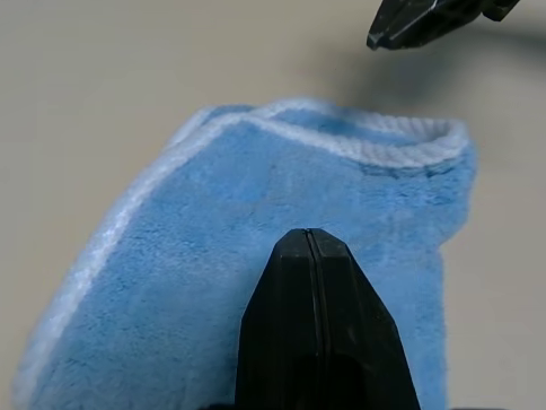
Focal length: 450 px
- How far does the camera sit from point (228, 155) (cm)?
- About 18.7 cm.
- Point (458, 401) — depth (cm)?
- About 16.3 cm.
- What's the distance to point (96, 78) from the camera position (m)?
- About 0.286 m.
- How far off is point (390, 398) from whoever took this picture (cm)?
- About 6.7 cm.
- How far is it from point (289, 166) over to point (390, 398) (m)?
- About 0.125 m.
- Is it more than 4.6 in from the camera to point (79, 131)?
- Yes.
